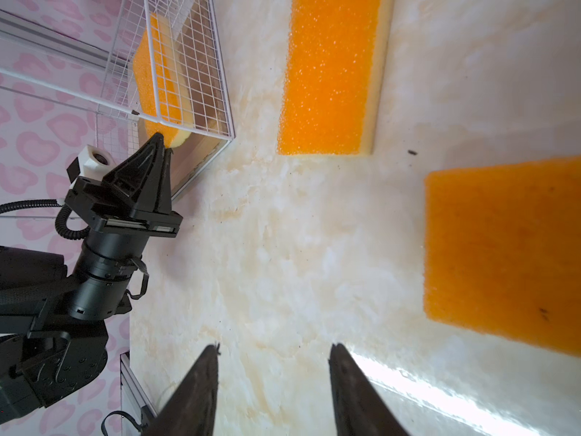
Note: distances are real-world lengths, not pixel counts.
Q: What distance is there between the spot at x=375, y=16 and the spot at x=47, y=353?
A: 38.5 cm
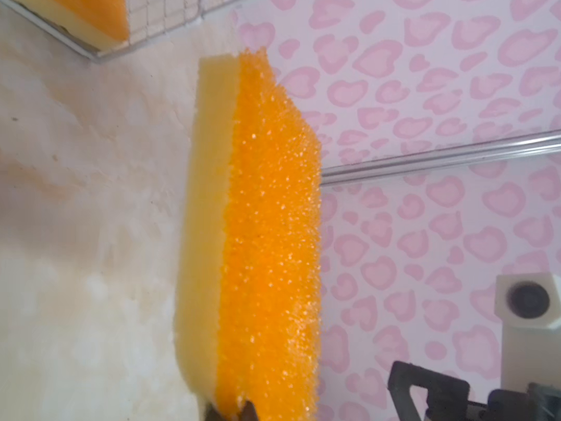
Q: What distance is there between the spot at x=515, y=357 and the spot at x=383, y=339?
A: 54.0 cm
